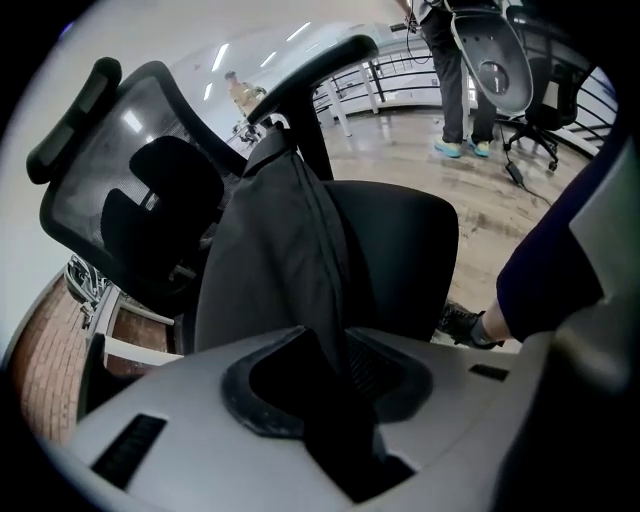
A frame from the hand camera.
Figure out the depth difference between point (385, 165) and the closer point (243, 262)
Roughly is fine. Tell me briefly.
Point (385, 165) is 778 mm farther back.
How far back from the lens is point (415, 152)? Roughly is fine. Tell me briefly.
About 835 mm.
Is it point (259, 194) or point (253, 274) that's closer to the camera? Tell me briefly.
Point (253, 274) sits closer.
Is point (393, 173) nearer to the point the photo was taken from than point (252, 263)?
No
I need the actual distance from point (385, 165) to point (252, 263), not the on-screen one. Roughly is fine. Tell me briefly.
Estimated: 1121 mm.
